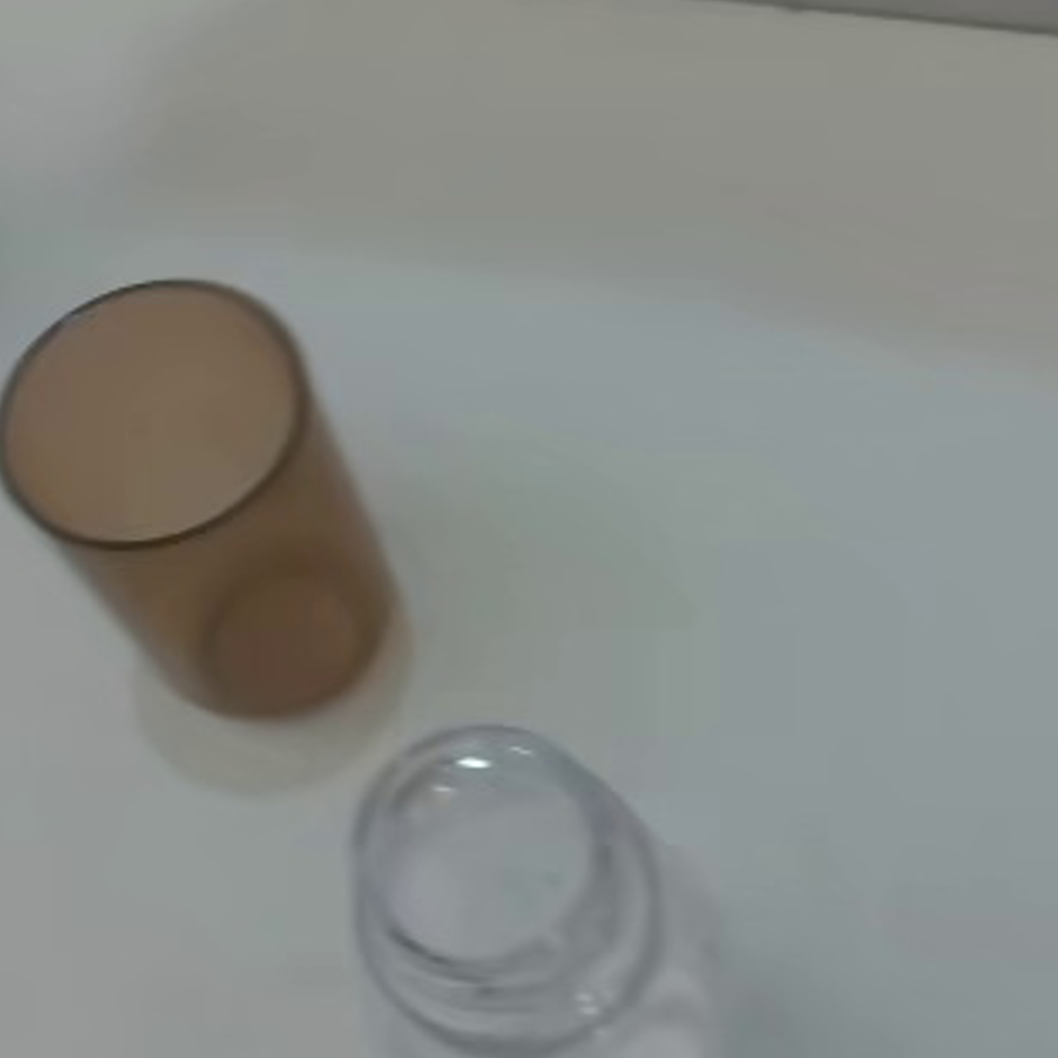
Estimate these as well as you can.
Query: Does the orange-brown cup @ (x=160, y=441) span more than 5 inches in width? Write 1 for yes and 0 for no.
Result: 0
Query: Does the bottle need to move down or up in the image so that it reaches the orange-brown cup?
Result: up
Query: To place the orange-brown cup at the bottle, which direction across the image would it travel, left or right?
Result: right
